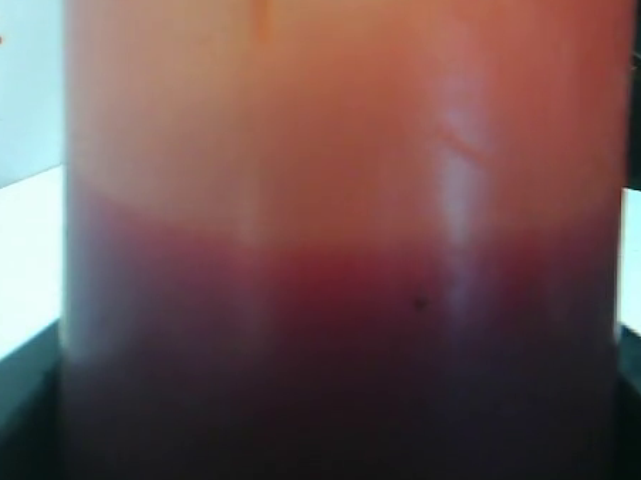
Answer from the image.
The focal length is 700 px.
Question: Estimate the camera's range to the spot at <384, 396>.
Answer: 0.075 metres

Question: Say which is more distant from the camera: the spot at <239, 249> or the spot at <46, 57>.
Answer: the spot at <46, 57>

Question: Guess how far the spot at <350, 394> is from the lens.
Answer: 0.075 metres

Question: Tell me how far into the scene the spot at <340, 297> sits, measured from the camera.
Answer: 0.072 metres

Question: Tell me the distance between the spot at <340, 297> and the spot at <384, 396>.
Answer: 0.012 metres

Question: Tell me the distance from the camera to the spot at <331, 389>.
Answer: 0.075 metres

